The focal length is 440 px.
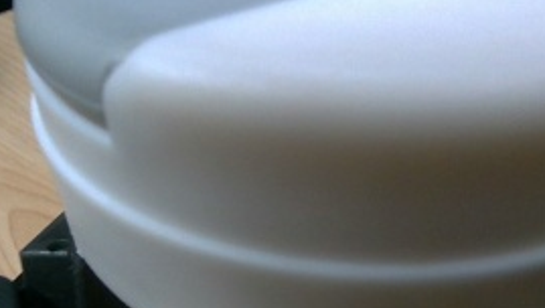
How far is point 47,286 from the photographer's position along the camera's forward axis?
0.230ft

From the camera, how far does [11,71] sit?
0.313 meters

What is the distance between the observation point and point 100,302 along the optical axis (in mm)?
75

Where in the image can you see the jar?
(371,165)

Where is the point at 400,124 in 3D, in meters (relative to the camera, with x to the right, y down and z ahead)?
(0.011, -0.003, 0.039)

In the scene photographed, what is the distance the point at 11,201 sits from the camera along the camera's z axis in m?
0.203

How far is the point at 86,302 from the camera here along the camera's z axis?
7.1 cm

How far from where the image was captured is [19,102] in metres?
0.277

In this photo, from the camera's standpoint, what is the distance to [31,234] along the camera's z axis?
0.186 metres

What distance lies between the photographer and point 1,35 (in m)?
0.371

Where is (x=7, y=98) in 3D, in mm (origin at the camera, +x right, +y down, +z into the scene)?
(-170, -36, 283)
